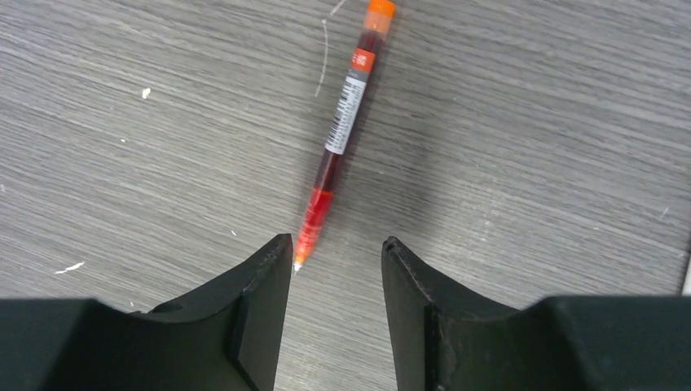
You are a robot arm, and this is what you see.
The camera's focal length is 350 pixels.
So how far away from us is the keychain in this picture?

Can't see any keychain

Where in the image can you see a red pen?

column 342, row 131

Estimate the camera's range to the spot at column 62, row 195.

18.6 centimetres

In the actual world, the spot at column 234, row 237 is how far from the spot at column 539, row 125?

14.3 centimetres

